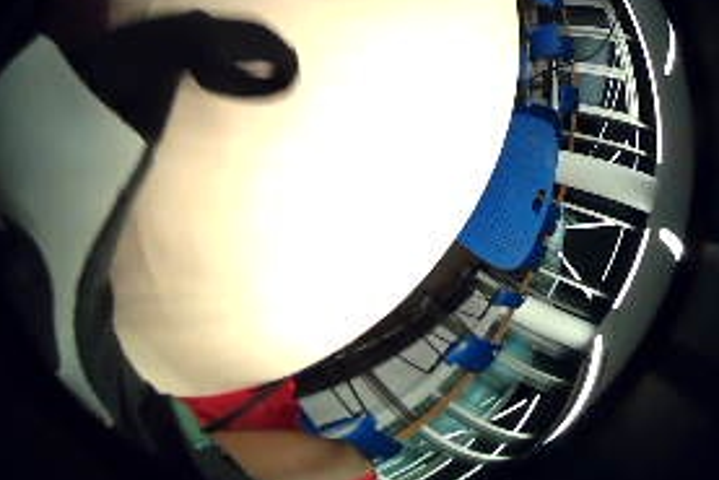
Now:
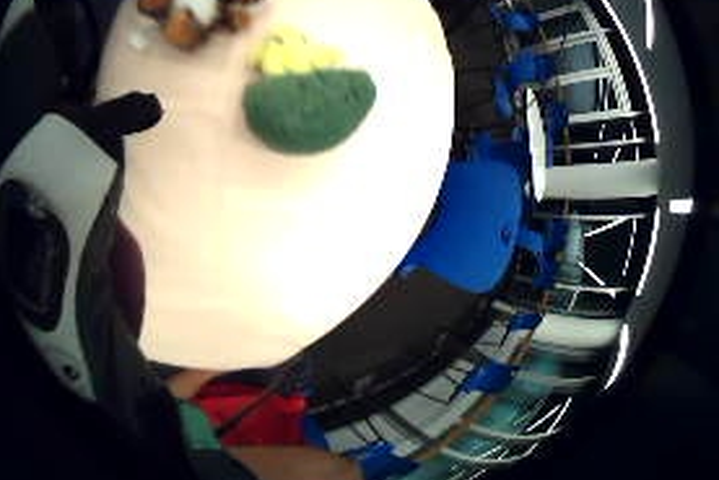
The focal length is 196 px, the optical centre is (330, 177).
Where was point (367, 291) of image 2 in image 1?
[423, 273]
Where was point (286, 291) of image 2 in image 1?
[280, 292]
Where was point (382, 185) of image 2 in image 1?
[473, 84]
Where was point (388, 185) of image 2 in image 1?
[477, 88]
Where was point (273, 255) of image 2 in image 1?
[244, 197]
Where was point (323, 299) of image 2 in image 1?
[358, 298]
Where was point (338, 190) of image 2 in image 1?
[419, 55]
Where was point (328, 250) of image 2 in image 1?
[386, 192]
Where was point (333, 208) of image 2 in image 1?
[408, 91]
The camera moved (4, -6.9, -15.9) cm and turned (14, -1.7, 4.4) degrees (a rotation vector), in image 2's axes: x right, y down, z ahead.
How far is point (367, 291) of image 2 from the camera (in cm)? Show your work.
Match in image 1: (423, 273)
Lens distortion: too large to triangulate
Depth by eye ≈ 29.3 cm
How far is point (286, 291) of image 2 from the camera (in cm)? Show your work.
Match in image 1: (280, 292)
Lens distortion: too large to triangulate
Depth by eye ≈ 23.5 cm
